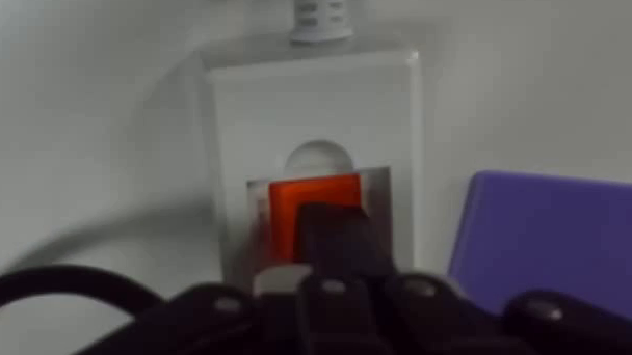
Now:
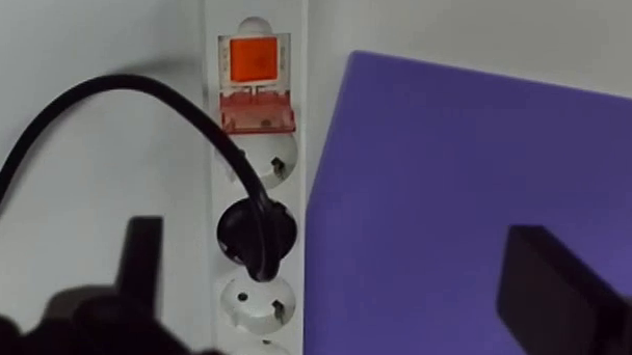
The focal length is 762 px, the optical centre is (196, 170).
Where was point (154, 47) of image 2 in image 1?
[132, 187]
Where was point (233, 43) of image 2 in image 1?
[276, 190]
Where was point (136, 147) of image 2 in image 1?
out of view
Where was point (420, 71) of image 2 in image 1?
[596, 198]
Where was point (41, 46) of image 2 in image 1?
out of view
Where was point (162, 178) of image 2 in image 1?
out of view
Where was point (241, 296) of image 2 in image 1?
out of view
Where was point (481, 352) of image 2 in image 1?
out of view
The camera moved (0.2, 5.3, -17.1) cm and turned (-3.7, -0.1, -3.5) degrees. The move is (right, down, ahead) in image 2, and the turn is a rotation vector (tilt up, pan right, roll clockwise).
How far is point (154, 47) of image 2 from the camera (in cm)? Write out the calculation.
Same point in image 1: (132, 187)
Lens distortion: small
Without the rotation = (132, 187) rotated by (3.7, 0.1, 3.5) degrees = (134, 134)
Disparity in y = 134 - 47 = 87 px
Pixels from centre = 134 - 170 = -36 px
Depth = (focal length * move down - pixels from centre * move ahead) / disparity = (762 * 5.3 - (-36) * (-17.1)) / 87 = (4038.6 - 615.6) / 87 = 3423 / 87 = 39.3 cm
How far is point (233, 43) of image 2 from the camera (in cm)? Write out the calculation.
Same point in image 1: (276, 190)
Lens distortion: small
Without the rotation = (276, 190) rotated by (3.7, 0.1, 3.5) degrees = (277, 146)
Disparity in y = 146 - 43 = 103 px
Pixels from centre = 146 - 170 = -24 px
Depth = (focal length * move down - pixels from centre * move ahead) / disparity = (762 * 5.3 - (-24) * (-17.1)) / 103 = (4038.6 - 410.4) / 103 = 3628.2 / 103 = 35.2 cm
